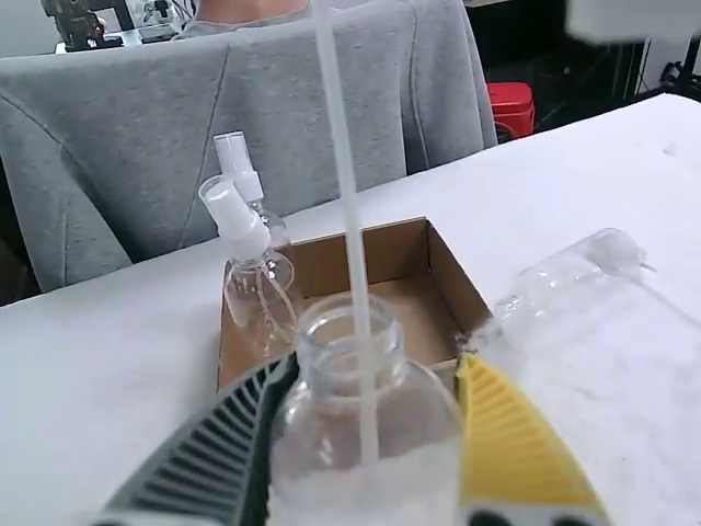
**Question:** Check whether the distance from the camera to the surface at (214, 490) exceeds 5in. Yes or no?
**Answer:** No

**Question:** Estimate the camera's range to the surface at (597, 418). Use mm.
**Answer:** Around 270mm

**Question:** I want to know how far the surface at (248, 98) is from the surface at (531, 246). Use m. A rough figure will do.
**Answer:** Around 0.30m

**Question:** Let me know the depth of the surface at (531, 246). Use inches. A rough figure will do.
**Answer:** Around 16in

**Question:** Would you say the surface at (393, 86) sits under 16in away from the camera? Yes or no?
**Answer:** No

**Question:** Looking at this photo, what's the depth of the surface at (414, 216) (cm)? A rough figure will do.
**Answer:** Around 49cm

